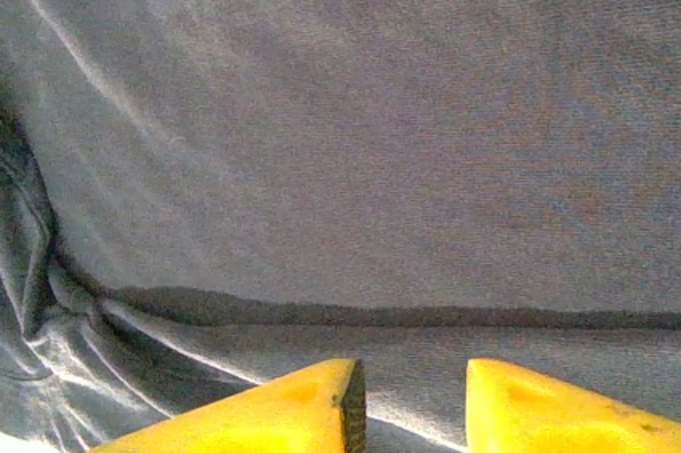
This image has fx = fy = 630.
Compute the x-y correction (tool frame, no approach) needed to point the gripper at the fabric seen at <415, 69>. Measure in mm. Right: 1 millimeter, then up: 19 millimeters.
Along the approach axis only, how far from the fingertips to the fabric seen at <415, 69>? Measure in mm. About 92 millimeters.
